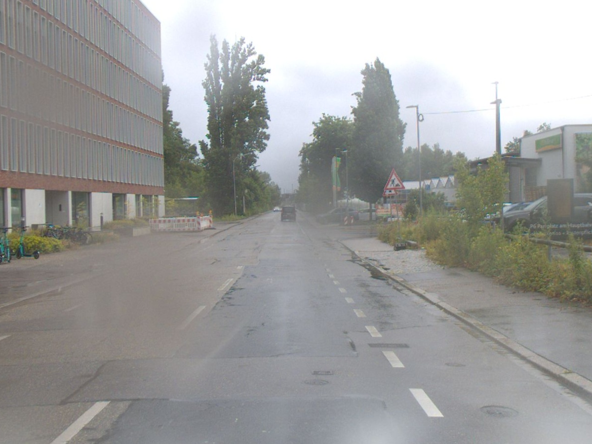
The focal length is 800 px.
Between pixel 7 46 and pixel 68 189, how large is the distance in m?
12.8

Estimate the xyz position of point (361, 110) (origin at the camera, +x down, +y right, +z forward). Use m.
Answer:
(-9.88, 6.08, 74.10)

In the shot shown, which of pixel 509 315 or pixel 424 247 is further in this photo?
pixel 424 247

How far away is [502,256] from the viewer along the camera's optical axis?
56.3 feet

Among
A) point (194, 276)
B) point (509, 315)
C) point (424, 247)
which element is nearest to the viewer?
point (509, 315)

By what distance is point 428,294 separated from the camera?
51.1ft

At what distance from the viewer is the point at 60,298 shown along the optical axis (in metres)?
17.3

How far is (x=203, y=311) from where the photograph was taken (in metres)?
13.2

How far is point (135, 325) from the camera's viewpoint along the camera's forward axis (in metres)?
11.9

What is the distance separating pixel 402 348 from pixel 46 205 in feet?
165

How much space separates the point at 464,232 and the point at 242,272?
615 cm

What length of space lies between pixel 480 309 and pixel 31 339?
276 inches

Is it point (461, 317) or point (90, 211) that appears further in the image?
point (90, 211)

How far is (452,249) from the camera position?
73.4 ft

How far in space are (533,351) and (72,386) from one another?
5.01 m

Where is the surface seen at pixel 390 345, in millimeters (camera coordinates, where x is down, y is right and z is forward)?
(1415, 1136, 9551)

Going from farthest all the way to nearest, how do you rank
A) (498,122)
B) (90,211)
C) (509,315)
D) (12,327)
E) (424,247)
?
(90,211) > (424,247) > (498,122) > (12,327) > (509,315)

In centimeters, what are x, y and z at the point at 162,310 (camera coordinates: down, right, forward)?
(145, -231, 1384)

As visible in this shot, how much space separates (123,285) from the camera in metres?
19.8

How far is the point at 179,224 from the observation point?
64.4 metres

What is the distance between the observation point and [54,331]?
1154cm

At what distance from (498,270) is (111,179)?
54.7 metres

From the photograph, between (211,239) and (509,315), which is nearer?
(509,315)
